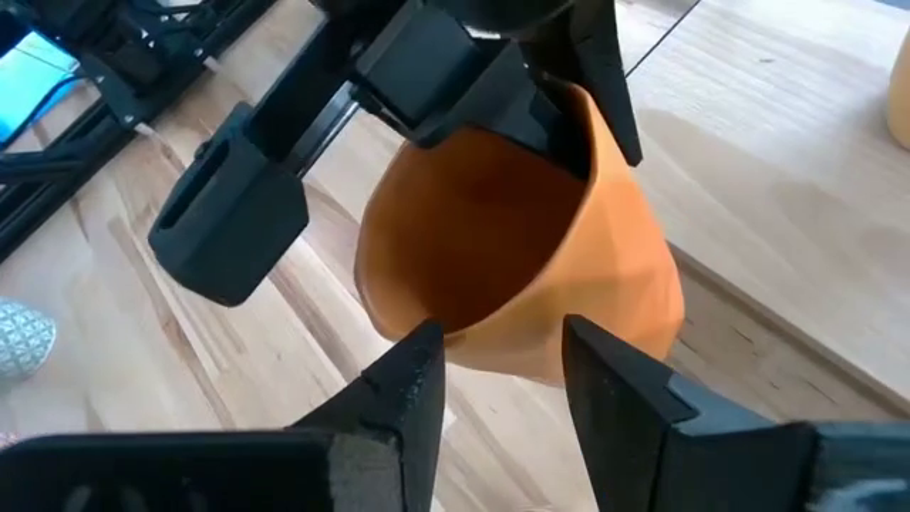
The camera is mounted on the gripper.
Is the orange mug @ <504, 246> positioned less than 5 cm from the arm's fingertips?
nope
